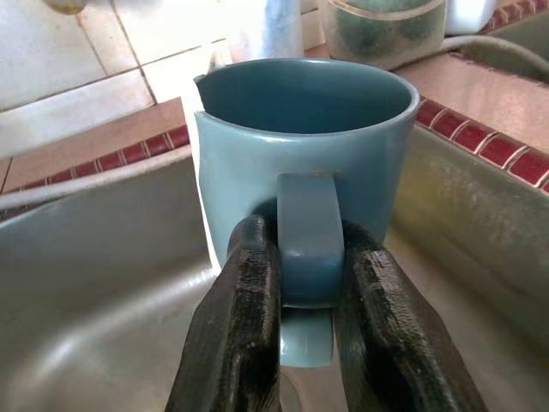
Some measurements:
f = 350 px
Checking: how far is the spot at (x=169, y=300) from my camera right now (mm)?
Its depth is about 334 millimetres.
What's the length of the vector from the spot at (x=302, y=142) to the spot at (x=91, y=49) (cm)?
It comes to 27.2 centimetres.
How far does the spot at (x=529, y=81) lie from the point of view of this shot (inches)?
Depth: 9.5 inches.
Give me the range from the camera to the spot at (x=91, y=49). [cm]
Estimated at 27.8 centimetres.
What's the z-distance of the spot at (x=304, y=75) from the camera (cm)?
Close to 15.0 centimetres.
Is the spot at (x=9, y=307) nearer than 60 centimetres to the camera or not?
Yes
